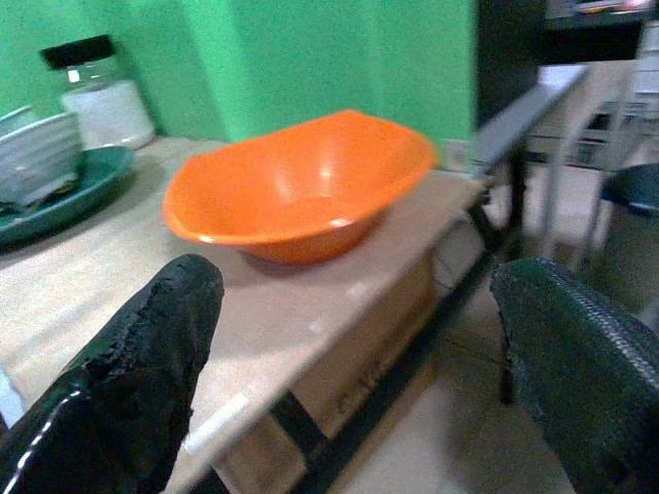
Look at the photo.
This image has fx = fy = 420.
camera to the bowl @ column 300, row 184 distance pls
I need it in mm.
352 mm
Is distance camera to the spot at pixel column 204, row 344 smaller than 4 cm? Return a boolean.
false
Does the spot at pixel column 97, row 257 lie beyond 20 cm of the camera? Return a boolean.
true
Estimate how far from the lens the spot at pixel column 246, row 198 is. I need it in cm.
34.0 cm
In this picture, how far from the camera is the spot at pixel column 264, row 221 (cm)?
33.3 cm
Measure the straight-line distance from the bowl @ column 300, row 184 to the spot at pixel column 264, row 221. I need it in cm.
4.6 cm
